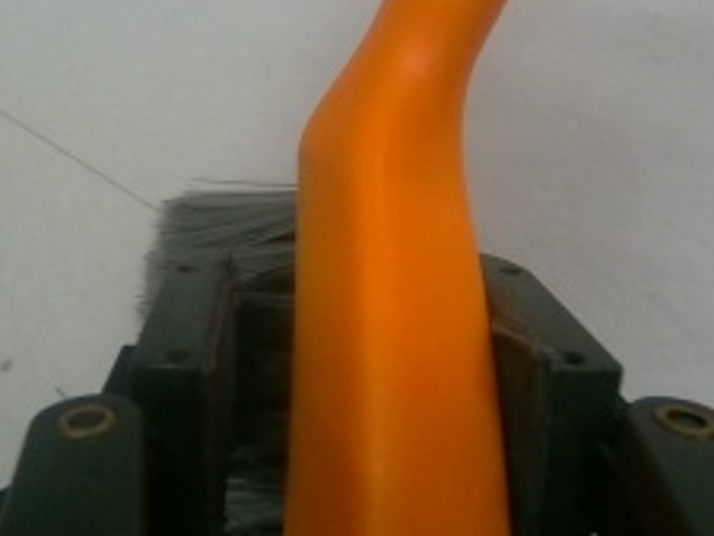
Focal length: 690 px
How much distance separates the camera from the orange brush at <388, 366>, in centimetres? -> 8.0
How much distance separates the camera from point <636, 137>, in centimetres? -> 14.5
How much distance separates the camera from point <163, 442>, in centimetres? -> 7.0
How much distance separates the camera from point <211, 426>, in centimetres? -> 7.1
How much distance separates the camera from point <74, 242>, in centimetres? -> 15.3
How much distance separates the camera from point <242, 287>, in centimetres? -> 9.8
